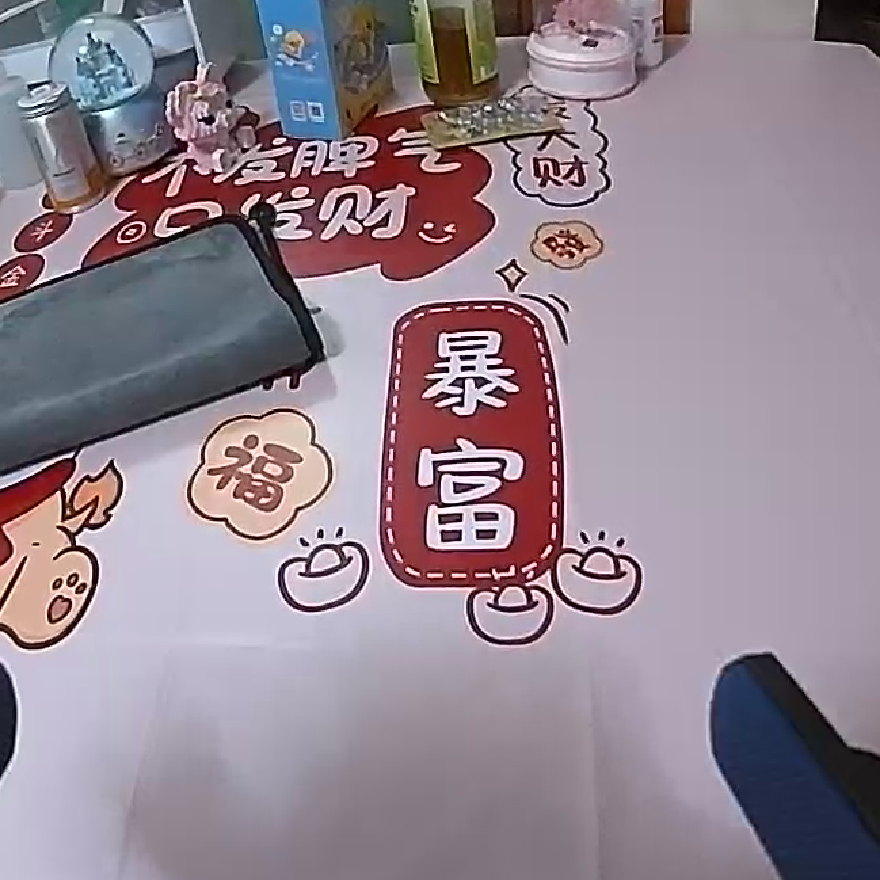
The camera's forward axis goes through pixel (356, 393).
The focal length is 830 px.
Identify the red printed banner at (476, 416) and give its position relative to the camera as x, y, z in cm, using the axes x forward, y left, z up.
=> 46.5, -6.4, 0.0
